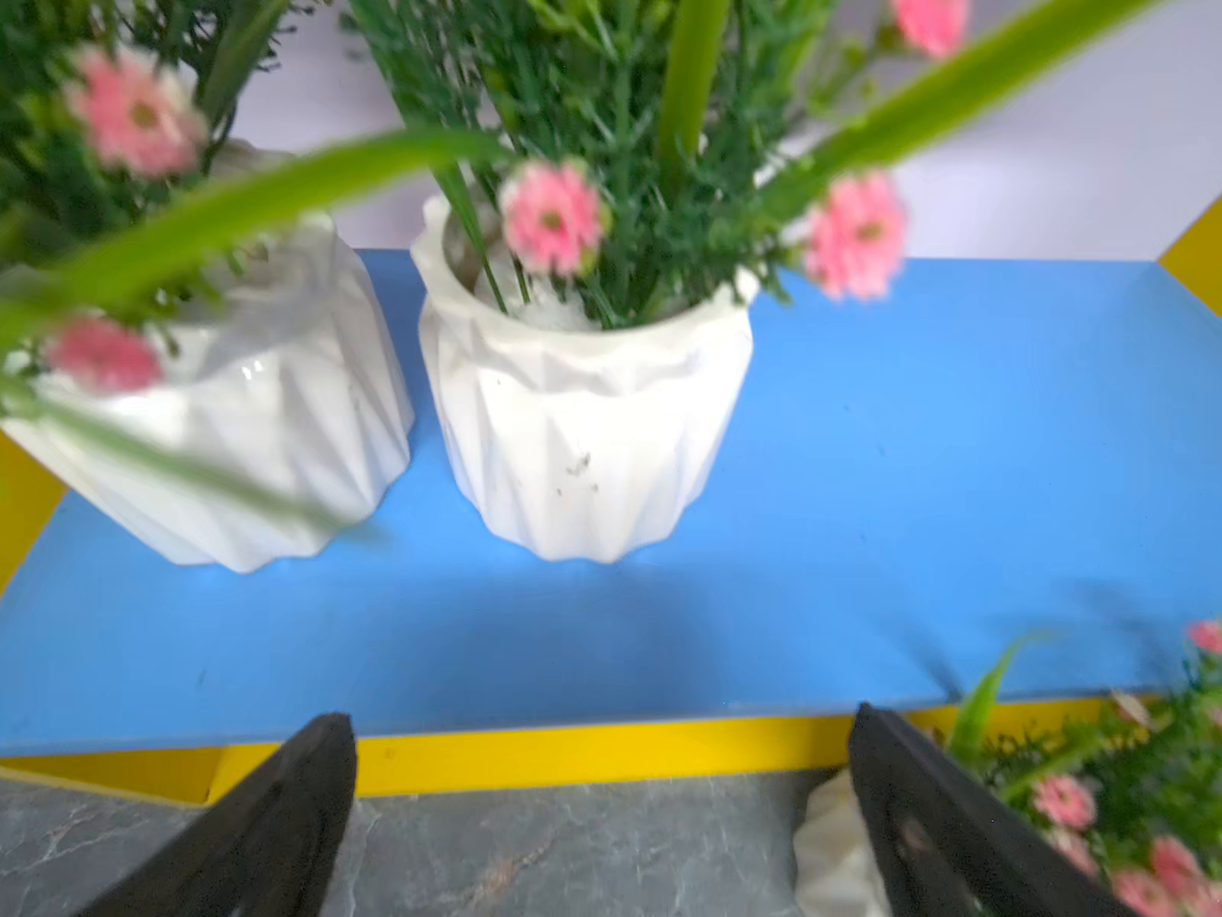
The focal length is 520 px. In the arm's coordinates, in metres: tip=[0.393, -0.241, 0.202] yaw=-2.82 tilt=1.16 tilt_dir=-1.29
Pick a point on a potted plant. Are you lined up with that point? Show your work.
Potted plant: at (644, 240)
Spot straight below the gripper: (561, 840)
Error right in the image ≈ 0.006 m
Error up in the image ≈ 0.068 m
Image right, in the arm's axes = (cos(yaw), sin(yaw)) = (cos(-2.82), sin(-2.82)) = (-0.949, -0.316)
Image up, in the arm's axes = (-sin(yaw), cos(yaw)) = (0.316, -0.949)
Move = error right × image right + error up × image up = 0.006 × (-0.949, -0.316) + 0.068 × (0.316, -0.949) = (0.016, -0.066) m
Target = tip + move = (0.393, -0.241) + (0.016, -0.066) = (0.409, -0.307) m
Distance to move = √(0.016² + (-0.066)²) = 0.068 m
Lined up (within 0.02 m)? 0.068 ≥ 0.02, so no
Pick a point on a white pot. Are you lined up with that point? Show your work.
White pot: at (583, 425)
Spot straight below the gripper: (561, 840)
Error right in the image ≈ -0.004 m
Error up in the image ≈ 0.055 m
Image right, in the arm's axes = (cos(yaw), sin(yaw)) = (cos(-2.82), sin(-2.82)) = (-0.949, -0.316)
Image up, in the arm's axes = (-sin(yaw), cos(yaw)) = (0.316, -0.949)
Move = error right × image right + error up × image up = -0.004 × (-0.949, -0.316) + 0.055 × (0.316, -0.949) = (0.021, -0.051) m
Target = tip + move = (0.393, -0.241) + (0.021, -0.051) = (0.414, -0.292) m
Distance to move = √(0.021² + (-0.051)²) = 0.055 m
Lined up (within 0.02 m)? 0.055 ≥ 0.02, so no
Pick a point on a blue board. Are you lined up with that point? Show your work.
Blue board: at (1016, 450)
Spot straight below the gripper: (561, 840)
Error right in the image ≈ 0.168 m
Error up in the image ≈ 0.104 m
Image right, in the arm's axes = (cos(yaw), sin(yaw)) = (cos(-2.82), sin(-2.82)) = (-0.949, -0.316)
Image up, in the arm's axes = (-sin(yaw), cos(yaw)) = (0.316, -0.949)
Move = error right × image right + error up × image up = 0.168 × (-0.949, -0.316) + 0.104 × (0.316, -0.949) = (-0.127, -0.152) m
Target = tip + move = (0.393, -0.241) + (-0.127, -0.152) = (0.266, -0.393) m
Distance to move = √((-0.127)² + (-0.152)²) = 0.198 m
Lined up (within 0.02 m)? 0.198 ≥ 0.02, so no
